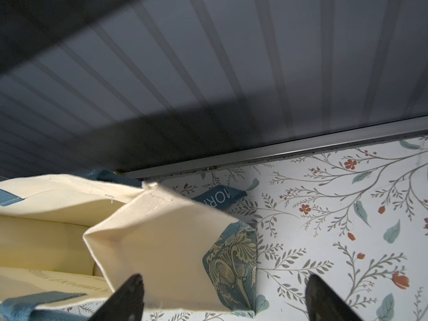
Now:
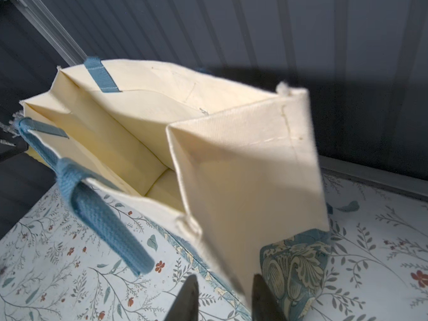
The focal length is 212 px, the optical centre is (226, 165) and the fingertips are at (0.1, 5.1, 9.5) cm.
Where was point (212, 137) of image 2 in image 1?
[118, 225]
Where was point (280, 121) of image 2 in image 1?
[155, 198]
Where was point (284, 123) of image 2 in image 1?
[157, 198]
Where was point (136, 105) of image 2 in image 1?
[46, 202]
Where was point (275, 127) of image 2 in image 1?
[154, 201]
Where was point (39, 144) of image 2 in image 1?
out of view
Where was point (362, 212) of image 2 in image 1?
[261, 184]
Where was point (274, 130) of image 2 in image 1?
[155, 202]
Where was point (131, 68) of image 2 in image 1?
[28, 181]
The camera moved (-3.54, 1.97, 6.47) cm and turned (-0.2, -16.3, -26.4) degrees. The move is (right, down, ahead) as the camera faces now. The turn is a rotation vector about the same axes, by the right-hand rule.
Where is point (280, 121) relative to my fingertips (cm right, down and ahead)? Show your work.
In image 1: (155, 198)
Lens distortion: small
With the camera's turn undone = (155, 198) rotated by (0.2, 16.3, 26.4) degrees = (209, 176)
Shift in x = 209 - 280 = -71 px
Pixels from centre = 209 - 226 = -17 px
Depth = (focal length · move right - pixels from centre · move ahead) / shift = (212 · (-3.54) - (-17) · 6.47) / (-71) = (-750.48 - (-109.99)) / (-71) = -640.49 / (-71) = 9.0 cm
Right of the camera ≈ 2.3 cm
Down from the camera ≈ -1.7 cm
From the fingertips = (right, down, depth) - fingertips = (2.3, -1.7, 9.0) - (0.1, 5.1, 9.5) = (2.2, -6.8, -0.5) cm
Between the fingers? no
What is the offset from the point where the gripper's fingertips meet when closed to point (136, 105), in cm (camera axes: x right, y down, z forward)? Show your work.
In image 1: (46, 202)
Lens distortion: small, but non-square pixels can throw off triangulation
Depth ≈ 25.0 cm
Right of the camera ≈ -10.6 cm
Down from the camera ≈ -6.5 cm
From the fingertips = (right, down, depth) - fingertips = (-10.6, -6.5, 25.0) - (0.1, 5.1, 9.5) = (-10.7, -11.6, 15.5) cm
Between the fingers? no
